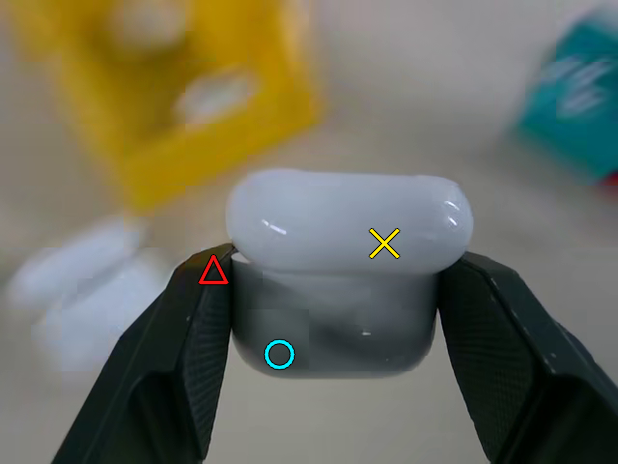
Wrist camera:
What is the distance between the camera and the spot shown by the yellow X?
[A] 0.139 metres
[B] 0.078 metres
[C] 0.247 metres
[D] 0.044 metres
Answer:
[B]
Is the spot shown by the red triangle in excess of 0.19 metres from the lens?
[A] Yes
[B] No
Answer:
[B]
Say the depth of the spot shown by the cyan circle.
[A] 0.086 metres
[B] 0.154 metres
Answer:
[A]
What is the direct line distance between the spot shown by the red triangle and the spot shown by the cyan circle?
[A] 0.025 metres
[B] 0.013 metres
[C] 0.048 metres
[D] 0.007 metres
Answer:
[A]
